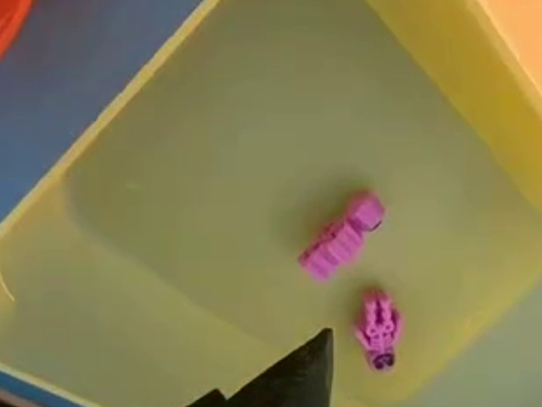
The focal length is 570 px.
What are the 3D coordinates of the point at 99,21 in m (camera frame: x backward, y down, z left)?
(-0.171, -0.049, 0.045)

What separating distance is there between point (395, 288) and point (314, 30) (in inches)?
4.04

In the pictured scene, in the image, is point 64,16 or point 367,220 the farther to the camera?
point 367,220

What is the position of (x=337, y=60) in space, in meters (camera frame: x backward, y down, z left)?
(-0.181, -0.045, -0.021)

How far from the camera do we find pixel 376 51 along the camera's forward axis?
0.181 metres

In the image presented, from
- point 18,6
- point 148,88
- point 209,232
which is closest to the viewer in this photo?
point 18,6

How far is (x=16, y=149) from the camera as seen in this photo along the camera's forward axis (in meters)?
0.183

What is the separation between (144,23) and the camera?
0.565 ft

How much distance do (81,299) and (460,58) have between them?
124mm

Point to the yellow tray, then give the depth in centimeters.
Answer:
(134,204), 19.3 centimeters

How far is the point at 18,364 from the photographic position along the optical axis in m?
0.136

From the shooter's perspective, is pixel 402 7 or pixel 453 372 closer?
pixel 402 7

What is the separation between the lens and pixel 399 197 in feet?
0.670

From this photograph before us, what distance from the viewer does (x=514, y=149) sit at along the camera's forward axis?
17.3 cm

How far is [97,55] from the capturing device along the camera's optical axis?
174mm

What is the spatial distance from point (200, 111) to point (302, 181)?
40mm

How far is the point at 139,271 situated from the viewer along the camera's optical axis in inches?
7.87

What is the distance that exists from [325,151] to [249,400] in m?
0.130
